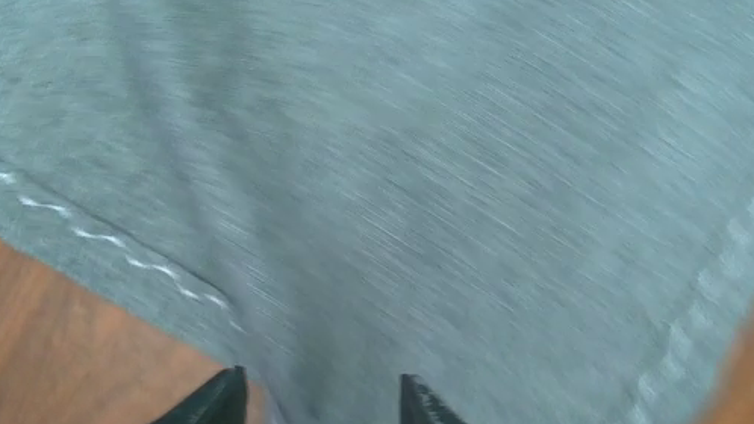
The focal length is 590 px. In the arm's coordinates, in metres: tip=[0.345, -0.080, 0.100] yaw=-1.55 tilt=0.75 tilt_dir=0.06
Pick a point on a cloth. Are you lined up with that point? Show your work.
Cloth: pixel (500, 161)
Spot straight below the gripper: (336, 330)
Error right in the picture ≈ 0.062 m
Error up in the picture ≈ 0.065 m
Picture right, in the arm's axes = (cos(yaw), sin(yaw)) = (cos(-1.55), sin(-1.55)) = (0.021, -1.000)
Picture up, in the arm's axes = (-sin(yaw), cos(yaw)) = (1.000, 0.021)
Move = error right · picture right + error up · picture up = 0.062 · (0.021, -1.000) + 0.065 · (1.000, 0.021) = (0.066, -0.061) m
New position = tip + move = (0.345, -0.080) + (0.066, -0.061) = (0.411, -0.141) m
Length of the move = √(0.066² + (-0.061)²) = 0.090 m
Lined up (within 0.02 m)? 0.090 ≥ 0.02, so no
